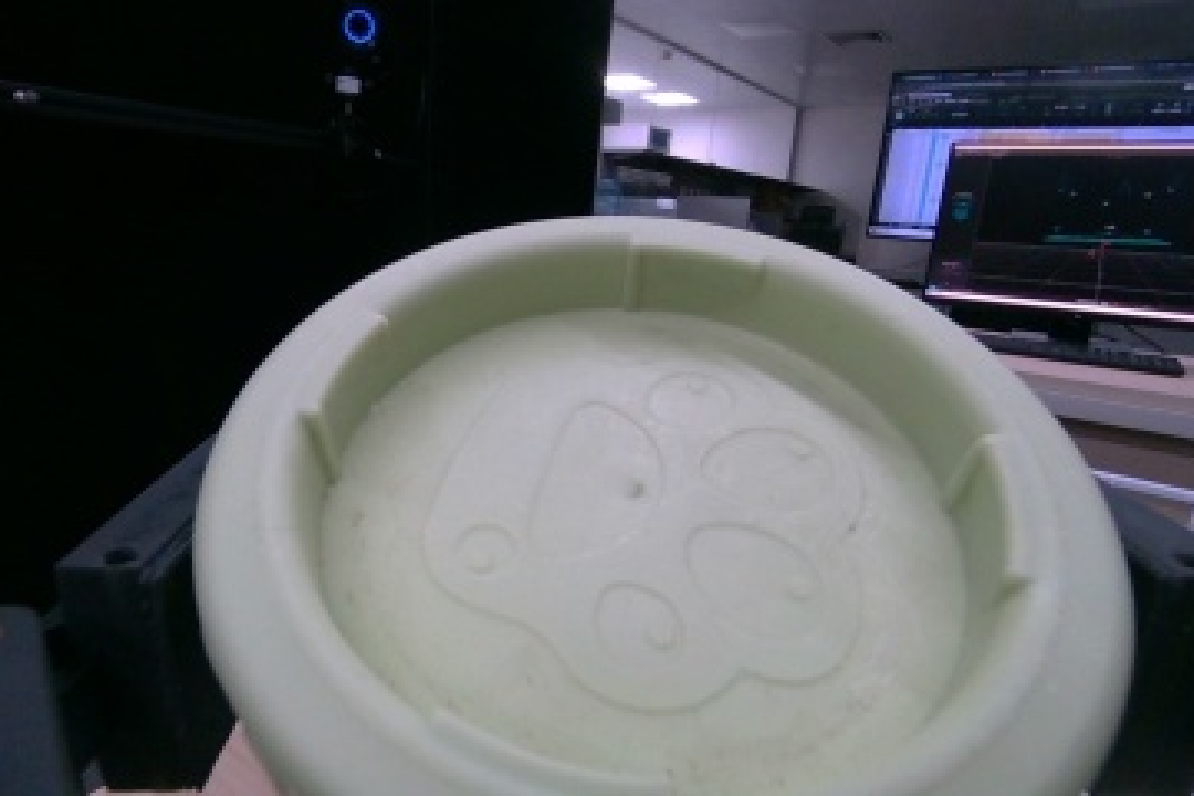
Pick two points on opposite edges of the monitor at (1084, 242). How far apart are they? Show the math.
True span ~ 38.4 cm
Edges: (1084, 144), (1084, 333)
Span in pixels = 333 - 144 = 189 px
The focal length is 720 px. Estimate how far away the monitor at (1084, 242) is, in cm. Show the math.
Depth = focal length * true span / span in pixels = 720 * 38.4 / 189 = 146.3 cm
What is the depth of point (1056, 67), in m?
3.284
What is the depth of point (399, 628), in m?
0.076
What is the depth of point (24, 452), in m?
1.016
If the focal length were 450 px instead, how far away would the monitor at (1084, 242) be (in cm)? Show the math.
Depth = focal length * true span / span in pixels = 450 * 38.4 / 189 = 91.4 cm
